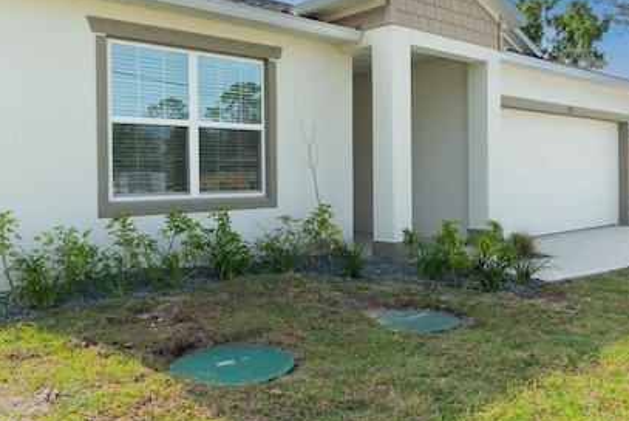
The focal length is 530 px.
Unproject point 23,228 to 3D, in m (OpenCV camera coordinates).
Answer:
(-3.12, 0.18, 5.72)

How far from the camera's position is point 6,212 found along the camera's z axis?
5.30 metres

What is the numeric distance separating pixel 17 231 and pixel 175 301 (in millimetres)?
1867

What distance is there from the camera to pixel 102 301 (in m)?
5.59

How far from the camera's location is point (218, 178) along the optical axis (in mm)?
7164

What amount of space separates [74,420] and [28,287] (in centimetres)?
267

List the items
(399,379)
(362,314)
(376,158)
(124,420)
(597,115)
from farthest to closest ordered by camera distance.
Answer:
(597,115) → (376,158) → (362,314) → (399,379) → (124,420)

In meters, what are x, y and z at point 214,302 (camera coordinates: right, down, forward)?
(-1.04, 0.94, 5.55)

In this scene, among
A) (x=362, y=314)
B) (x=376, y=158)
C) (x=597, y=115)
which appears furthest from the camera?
(x=597, y=115)

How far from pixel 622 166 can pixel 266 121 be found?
10.1 metres

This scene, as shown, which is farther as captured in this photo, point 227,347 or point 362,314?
point 362,314

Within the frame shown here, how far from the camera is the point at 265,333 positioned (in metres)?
4.71

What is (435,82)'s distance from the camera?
32.2 ft

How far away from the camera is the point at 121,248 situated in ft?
20.6

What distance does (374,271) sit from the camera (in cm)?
724

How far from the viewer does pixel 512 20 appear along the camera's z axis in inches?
368

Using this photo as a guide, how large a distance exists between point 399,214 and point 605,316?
10.4ft

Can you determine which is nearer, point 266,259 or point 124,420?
point 124,420

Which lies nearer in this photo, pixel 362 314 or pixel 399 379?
pixel 399 379

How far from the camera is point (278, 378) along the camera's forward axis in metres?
3.74

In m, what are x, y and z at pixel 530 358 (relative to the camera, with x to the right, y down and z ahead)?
(1.64, 1.11, 4.07)

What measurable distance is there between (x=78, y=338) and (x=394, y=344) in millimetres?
2628

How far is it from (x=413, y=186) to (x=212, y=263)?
16.1ft
